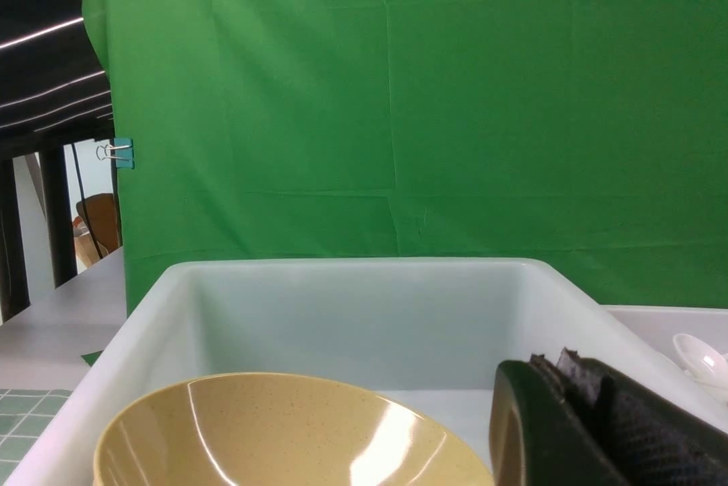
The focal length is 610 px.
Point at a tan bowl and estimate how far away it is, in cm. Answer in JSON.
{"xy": [243, 429], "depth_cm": 42.7}
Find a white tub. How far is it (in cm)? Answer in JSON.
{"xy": [404, 326], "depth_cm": 66.8}
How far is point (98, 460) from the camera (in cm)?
33.3
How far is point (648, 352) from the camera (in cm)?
42.5
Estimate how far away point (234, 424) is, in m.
0.428
